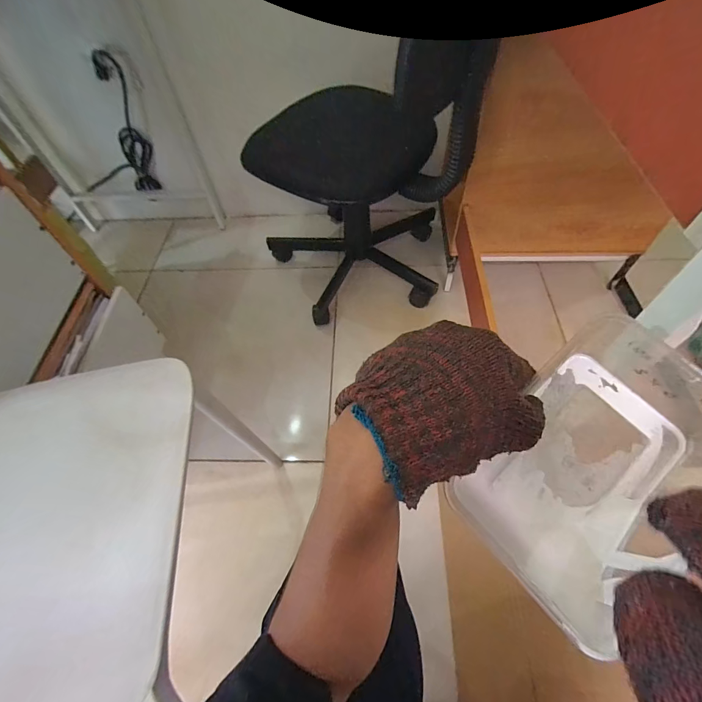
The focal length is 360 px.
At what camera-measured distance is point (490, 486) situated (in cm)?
24.6

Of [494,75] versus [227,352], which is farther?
[227,352]

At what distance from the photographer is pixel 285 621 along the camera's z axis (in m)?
0.238

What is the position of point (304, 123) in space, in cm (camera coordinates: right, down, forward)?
(-10.7, -52.1, 81.9)

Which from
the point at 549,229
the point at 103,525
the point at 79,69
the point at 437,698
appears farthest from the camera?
the point at 79,69

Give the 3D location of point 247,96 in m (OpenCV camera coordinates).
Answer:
(-0.307, -0.754, 1.062)

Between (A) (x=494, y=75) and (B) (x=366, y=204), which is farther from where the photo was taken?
(B) (x=366, y=204)

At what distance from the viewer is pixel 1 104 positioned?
3.458 feet

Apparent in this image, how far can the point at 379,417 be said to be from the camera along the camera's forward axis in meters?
0.162

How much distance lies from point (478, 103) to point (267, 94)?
2.395 ft

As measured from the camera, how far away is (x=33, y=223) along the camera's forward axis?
602 millimetres

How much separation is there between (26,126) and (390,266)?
1208 mm

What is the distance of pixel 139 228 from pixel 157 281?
0.222 m

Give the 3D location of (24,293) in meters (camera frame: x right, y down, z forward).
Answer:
(-0.587, -0.104, 0.643)

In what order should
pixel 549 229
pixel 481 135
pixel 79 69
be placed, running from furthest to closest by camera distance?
pixel 79 69, pixel 549 229, pixel 481 135

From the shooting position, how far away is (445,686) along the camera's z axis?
0.575m

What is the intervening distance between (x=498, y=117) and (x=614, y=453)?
26.14 inches

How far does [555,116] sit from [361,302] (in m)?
0.583

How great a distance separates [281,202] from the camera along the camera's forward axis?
1311 mm

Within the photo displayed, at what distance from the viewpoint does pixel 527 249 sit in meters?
0.938

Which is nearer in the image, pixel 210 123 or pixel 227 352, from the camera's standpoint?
pixel 227 352

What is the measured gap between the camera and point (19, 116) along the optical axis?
3.612 feet

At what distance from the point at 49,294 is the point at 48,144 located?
2.681 ft
